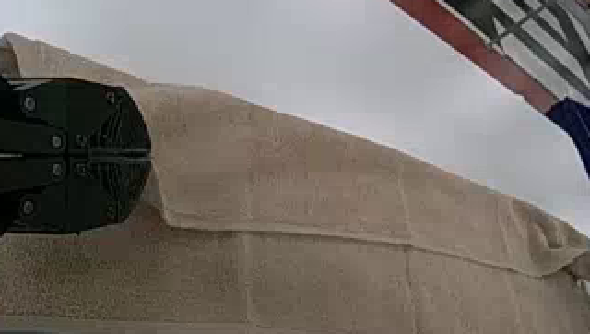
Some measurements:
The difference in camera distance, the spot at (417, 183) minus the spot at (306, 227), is 11.6 centimetres.
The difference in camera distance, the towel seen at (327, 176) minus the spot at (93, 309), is 16.5 centimetres.
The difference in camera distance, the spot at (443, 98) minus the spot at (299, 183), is 26.2 centimetres.
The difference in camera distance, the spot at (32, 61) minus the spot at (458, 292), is -17.6 centimetres.
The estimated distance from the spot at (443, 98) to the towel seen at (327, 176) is 33.8 centimetres.
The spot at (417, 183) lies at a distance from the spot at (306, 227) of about 18.2 centimetres.
